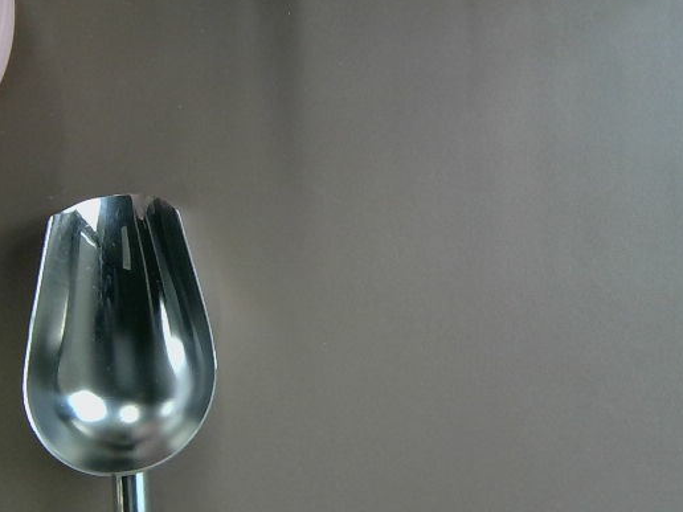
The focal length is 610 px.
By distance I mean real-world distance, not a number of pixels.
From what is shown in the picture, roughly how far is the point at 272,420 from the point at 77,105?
211mm

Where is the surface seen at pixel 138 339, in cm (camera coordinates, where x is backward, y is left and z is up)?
(-32.3, 10.8, -4.4)

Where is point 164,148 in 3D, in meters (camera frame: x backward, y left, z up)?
(-0.345, 0.101, 0.061)

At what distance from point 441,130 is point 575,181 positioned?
0.086 metres

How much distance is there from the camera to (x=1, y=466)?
34.0 cm

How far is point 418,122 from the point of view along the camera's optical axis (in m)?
0.360

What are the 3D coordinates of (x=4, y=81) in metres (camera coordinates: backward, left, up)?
(-0.335, 0.189, 0.098)

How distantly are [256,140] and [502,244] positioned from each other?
0.157 meters

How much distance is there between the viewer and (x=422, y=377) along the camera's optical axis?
1.195 feet

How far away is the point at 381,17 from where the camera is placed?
356mm

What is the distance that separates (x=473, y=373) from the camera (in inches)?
14.46

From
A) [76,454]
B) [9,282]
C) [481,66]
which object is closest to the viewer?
[76,454]

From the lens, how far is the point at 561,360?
0.373m

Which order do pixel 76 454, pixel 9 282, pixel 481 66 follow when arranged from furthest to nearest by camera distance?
pixel 481 66, pixel 9 282, pixel 76 454

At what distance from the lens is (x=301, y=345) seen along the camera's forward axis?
0.356m

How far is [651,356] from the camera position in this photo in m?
0.379

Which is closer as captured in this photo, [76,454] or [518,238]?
[76,454]

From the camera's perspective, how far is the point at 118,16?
34.0 cm

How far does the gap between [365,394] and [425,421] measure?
0.128ft

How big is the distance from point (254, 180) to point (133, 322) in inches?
4.08

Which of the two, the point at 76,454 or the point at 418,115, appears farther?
the point at 418,115

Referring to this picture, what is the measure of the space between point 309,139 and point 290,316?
0.104 metres

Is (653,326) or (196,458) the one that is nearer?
(196,458)
